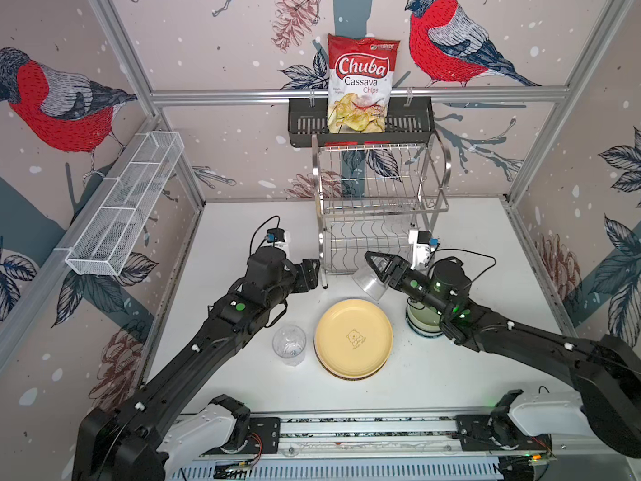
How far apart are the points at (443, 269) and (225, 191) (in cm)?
91.5
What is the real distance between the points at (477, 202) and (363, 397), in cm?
80.0
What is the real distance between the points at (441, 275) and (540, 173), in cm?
76.7
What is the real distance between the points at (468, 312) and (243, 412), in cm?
48.8
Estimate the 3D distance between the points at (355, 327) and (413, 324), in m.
0.15
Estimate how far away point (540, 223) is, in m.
1.12
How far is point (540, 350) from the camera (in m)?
0.50
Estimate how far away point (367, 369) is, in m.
0.81
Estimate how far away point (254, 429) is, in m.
0.75
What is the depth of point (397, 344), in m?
0.89
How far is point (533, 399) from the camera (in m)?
0.61
